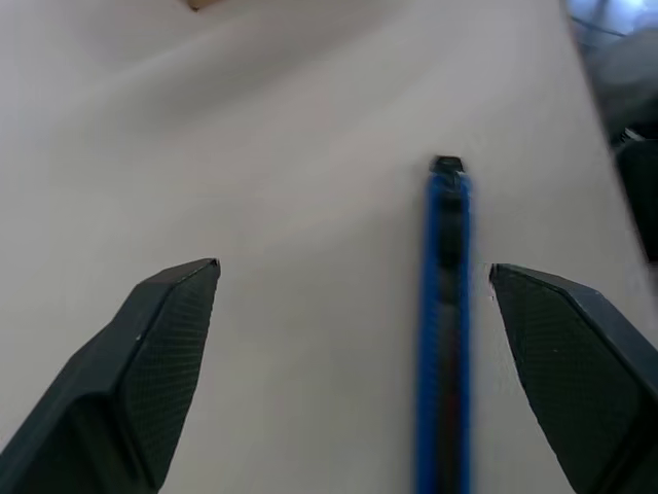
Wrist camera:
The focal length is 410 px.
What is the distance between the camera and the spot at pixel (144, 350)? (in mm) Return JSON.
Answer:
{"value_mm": 62}
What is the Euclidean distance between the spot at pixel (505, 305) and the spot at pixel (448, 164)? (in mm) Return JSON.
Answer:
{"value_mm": 81}
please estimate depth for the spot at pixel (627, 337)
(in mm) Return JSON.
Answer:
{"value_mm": 64}
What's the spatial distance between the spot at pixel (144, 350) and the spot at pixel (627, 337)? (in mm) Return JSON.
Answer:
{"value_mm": 76}
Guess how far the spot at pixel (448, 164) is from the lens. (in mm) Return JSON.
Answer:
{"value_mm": 163}
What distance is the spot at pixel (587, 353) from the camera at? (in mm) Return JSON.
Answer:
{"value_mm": 66}
